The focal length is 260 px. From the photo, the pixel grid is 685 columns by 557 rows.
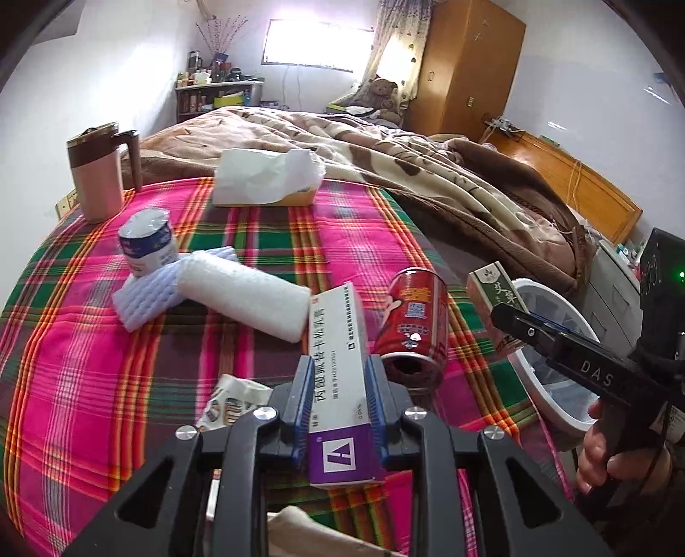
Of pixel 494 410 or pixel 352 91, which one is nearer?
pixel 494 410

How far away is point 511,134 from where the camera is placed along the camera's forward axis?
1323 mm

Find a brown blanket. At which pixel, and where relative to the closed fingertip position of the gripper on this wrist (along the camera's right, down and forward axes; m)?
[428, 172], offset (0.256, -0.385, 0.529)

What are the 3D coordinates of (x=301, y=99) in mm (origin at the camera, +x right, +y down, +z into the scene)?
(-362, -1914, 2033)

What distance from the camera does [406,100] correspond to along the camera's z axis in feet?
6.548

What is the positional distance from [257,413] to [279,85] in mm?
2798

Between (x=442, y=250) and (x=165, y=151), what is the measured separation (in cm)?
72.6

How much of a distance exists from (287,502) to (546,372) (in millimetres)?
469

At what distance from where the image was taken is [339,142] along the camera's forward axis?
2.537 feet

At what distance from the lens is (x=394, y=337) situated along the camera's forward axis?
157 millimetres

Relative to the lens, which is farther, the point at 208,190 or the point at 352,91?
the point at 352,91

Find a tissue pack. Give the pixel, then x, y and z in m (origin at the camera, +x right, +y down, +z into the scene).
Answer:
(266, 176), at (-0.089, -0.145, 0.290)

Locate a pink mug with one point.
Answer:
(96, 176)

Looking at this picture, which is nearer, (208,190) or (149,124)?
(208,190)

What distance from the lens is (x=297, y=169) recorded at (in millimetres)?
283

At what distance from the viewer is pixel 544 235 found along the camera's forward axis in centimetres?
68.7

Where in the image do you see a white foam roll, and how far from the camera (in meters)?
(244, 300), 0.174 meters

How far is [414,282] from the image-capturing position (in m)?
0.191

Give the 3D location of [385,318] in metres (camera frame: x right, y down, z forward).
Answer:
(0.032, 0.016, 0.178)

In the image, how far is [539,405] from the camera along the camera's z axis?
18.4 cm

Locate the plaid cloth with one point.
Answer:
(86, 343)

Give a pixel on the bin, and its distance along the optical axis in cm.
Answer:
(552, 300), 32.1 cm

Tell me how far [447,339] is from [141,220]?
0.843ft
